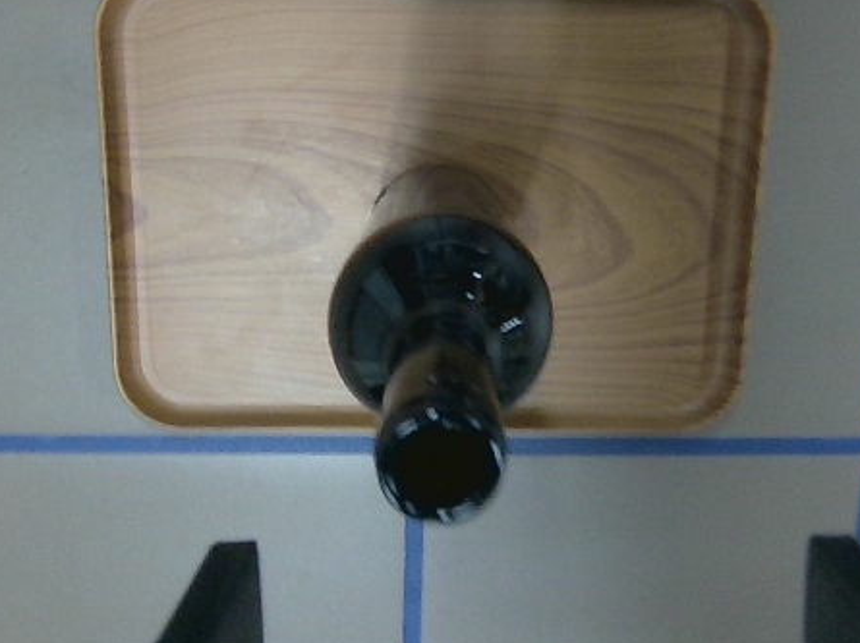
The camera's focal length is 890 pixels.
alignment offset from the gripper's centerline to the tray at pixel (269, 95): 10.0 cm to the left; 9.7 cm up.
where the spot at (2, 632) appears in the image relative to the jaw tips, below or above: Below.
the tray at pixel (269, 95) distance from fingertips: 30.1 cm.
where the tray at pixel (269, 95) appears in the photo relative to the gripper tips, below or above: Above.
